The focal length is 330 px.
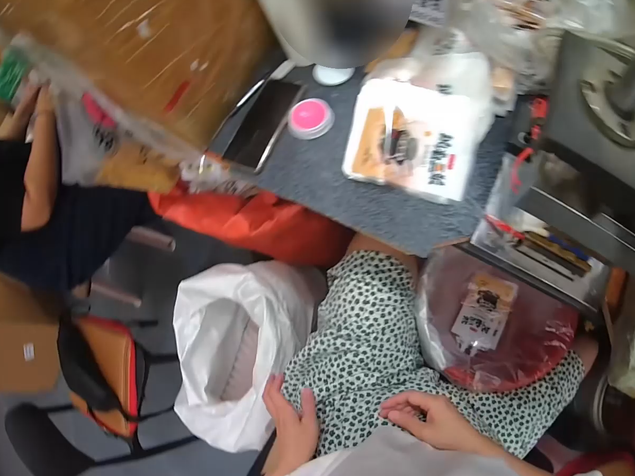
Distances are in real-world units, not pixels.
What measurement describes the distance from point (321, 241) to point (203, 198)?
1.163ft

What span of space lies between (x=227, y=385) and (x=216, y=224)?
0.461m

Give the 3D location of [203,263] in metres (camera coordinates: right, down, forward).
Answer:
(-0.447, 0.099, 1.225)

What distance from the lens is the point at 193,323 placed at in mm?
662

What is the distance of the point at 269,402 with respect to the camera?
1.332ft

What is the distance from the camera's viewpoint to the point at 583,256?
0.936 ft

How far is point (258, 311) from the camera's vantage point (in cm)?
61.6

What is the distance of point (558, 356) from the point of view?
43.9 centimetres

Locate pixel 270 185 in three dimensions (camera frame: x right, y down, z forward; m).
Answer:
(-0.065, -0.071, 0.442)

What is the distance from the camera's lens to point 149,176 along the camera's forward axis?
50.1 centimetres

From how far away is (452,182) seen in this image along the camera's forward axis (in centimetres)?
37.8

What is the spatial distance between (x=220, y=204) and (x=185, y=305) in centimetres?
22.6

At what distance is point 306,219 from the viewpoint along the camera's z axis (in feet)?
2.281

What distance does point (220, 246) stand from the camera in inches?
47.35

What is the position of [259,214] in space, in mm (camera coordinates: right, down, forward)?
(-114, -47, 639)
